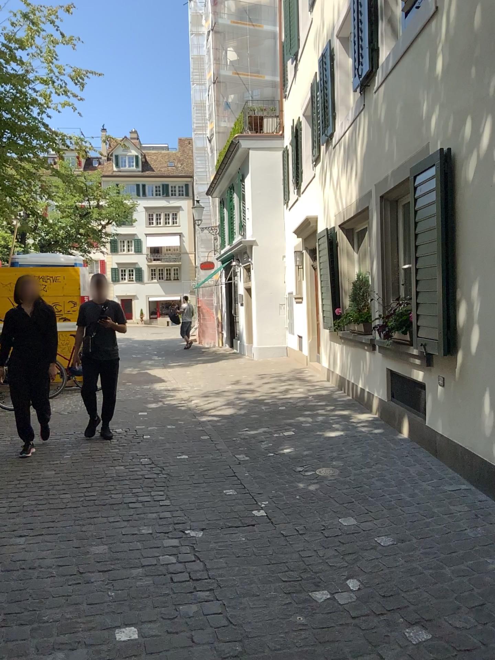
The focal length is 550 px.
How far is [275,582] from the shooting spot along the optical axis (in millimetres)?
2689

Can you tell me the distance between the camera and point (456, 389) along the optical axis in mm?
4191

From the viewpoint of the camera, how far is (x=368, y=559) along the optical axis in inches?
114

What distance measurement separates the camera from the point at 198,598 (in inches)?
99.7

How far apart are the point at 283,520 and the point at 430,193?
8.69 ft

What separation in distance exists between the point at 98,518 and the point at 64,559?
597 mm

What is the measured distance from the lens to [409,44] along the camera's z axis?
476cm

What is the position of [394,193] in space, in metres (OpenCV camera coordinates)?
(1.33, -1.22, 4.99)

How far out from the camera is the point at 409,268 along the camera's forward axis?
184 inches

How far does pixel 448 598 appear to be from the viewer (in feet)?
8.16

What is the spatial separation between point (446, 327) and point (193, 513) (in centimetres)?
231

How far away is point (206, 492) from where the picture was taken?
159 inches

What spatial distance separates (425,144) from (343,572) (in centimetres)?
327

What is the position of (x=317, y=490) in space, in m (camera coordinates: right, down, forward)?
(0.50, 1.18, 3.99)

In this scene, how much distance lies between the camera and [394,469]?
14.1 feet

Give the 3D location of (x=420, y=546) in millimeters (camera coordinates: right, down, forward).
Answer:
(935, 1190, 2992)

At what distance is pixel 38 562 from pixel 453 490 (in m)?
2.66
